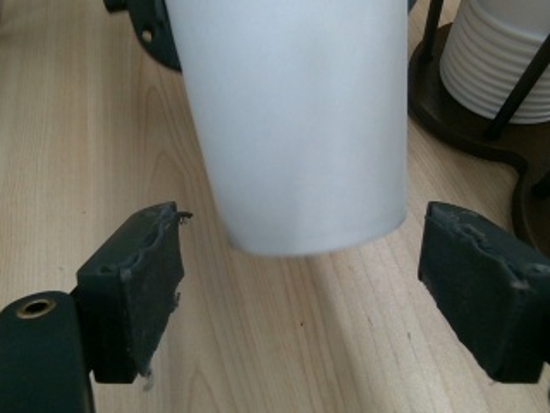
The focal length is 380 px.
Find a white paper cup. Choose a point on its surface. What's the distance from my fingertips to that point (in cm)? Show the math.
Where the fingertips would meet: at (300, 228), depth ≈ 11.2 cm
White paper cup: at (293, 64), depth ≈ 8.2 cm
Forward = object depth - fingertip depth = 8.2 - 11.2 = -3.0 cm
Right of the fingertips ≈ -0.4 cm
Down from the fingertips ≈ -3.8 cm
Total distance = √(forward² + right² + down²) = √((-3.0)² + (-0.4)² + (-3.8)²) = 4.9 cm
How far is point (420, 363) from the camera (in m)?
0.16
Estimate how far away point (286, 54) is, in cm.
8.2
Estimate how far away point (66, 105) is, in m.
0.26
